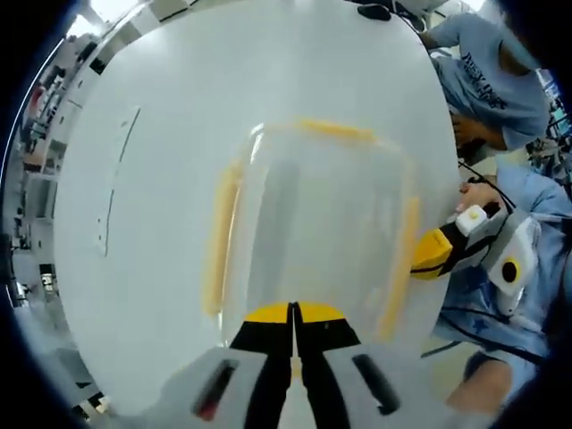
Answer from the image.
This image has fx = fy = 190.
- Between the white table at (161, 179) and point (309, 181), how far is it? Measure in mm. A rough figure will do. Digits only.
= 205
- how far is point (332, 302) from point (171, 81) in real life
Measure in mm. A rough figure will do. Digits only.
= 446
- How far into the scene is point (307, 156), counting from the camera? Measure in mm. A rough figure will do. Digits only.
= 207
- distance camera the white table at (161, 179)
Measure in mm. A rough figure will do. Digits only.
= 220
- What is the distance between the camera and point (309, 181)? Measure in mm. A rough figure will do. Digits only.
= 205
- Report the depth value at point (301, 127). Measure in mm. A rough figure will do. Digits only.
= 211
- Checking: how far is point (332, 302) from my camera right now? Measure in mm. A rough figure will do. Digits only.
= 192
